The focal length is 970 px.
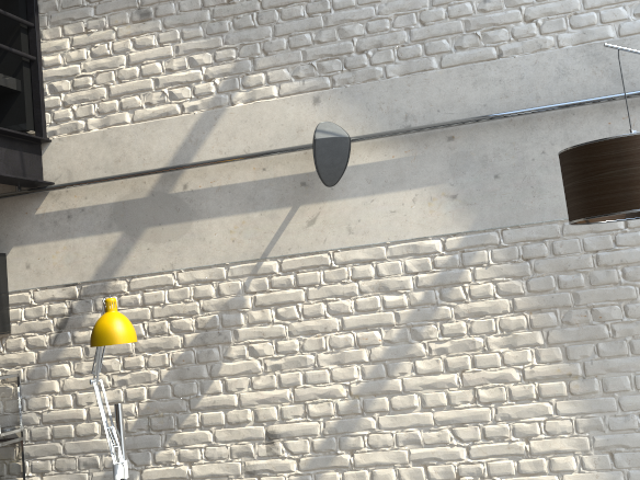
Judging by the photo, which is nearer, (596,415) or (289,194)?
(596,415)

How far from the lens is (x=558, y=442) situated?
172 inches

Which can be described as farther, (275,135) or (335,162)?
(275,135)

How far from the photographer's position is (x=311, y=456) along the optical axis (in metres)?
4.69

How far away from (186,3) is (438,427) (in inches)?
96.4

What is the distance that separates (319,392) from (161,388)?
0.81 m

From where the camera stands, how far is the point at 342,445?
4.64 m

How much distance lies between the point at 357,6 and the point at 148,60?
1145mm

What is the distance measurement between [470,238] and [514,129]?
0.54m

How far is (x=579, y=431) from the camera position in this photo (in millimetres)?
4350

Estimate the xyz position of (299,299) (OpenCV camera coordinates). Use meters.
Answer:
(-0.10, 0.28, 4.72)

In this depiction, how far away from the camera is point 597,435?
171 inches

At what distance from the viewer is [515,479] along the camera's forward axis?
4421mm

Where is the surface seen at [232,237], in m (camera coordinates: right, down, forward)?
(-0.43, -0.02, 4.83)

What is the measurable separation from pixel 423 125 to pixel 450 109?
0.15 meters

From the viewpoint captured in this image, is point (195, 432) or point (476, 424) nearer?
point (476, 424)

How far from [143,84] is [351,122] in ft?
3.75

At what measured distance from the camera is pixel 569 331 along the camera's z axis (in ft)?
14.3

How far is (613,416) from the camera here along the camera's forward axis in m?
4.32

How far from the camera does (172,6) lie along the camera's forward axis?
196 inches

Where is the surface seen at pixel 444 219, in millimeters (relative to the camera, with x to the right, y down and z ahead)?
(580, -96, 4540)
